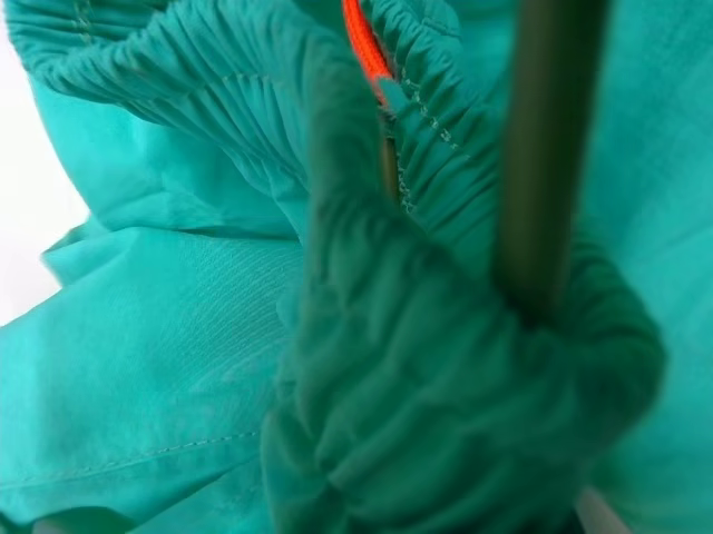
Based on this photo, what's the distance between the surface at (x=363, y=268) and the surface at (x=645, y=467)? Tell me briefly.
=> Somewhere around 0.080 metres.
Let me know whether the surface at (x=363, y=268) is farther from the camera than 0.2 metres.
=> No.
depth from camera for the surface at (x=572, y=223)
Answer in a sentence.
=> I'd say 0.065 metres.
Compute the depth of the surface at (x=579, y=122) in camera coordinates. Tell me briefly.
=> Around 0.061 metres.
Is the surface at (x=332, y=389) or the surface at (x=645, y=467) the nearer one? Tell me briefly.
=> The surface at (x=332, y=389), it seems.
